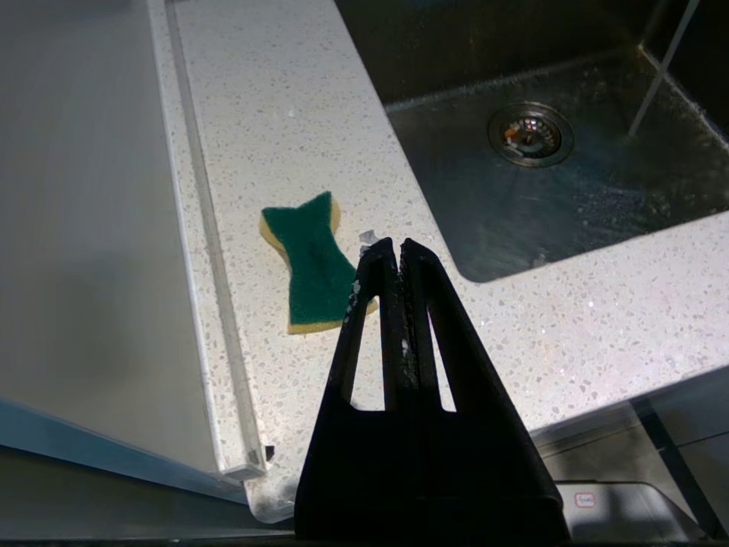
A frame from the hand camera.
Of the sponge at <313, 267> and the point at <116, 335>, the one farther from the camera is the sponge at <313, 267>.
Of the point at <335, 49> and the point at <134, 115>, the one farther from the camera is the point at <335, 49>.
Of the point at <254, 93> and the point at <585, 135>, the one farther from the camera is the point at <585, 135>.
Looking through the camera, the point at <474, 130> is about 72.1 centimeters away.
